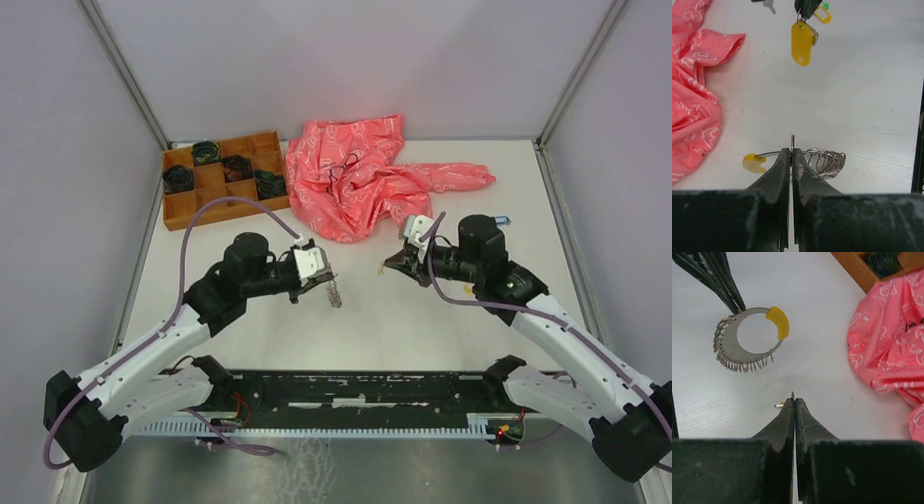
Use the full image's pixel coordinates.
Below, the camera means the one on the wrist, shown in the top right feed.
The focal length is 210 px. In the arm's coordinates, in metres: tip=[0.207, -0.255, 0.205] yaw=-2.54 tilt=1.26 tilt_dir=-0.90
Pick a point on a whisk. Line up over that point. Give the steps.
Whisk: pixel (825, 161)
Where the gripper would land: (817, 181)
Offset right in the picture ≈ 0.023 m
Offset up in the picture ≈ -0.005 m (measured parallel to the ground, though from here the point appears above the landing spot)
Picture right, in the arm's axes = (cos(yaw), sin(yaw)) = (cos(-2.54), sin(-2.54)) = (-0.824, -0.566)
Picture up, in the arm's axes = (-sin(yaw), cos(yaw)) = (0.566, -0.824)
Move = offset right × picture right + offset up × picture up = 0.023 × (-0.824, -0.566) + (-0.005) × (0.566, -0.824) = (-0.022, -0.009) m
Target = tip + move = (0.207, -0.255) + (-0.022, -0.009) = (0.185, -0.264) m
Distance to move = √((-0.022)² + (-0.009)²) = 0.024 m
Lined up before the move (within 0.02 m)? 0.024 ≥ 0.02, so no
